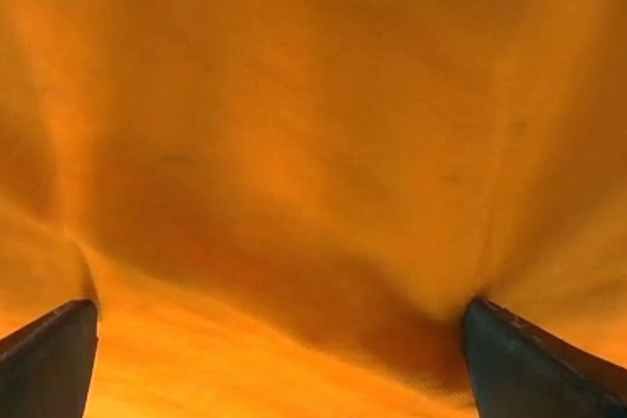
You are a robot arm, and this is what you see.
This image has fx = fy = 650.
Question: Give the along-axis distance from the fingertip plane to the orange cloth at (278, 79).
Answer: About 1.5 centimetres

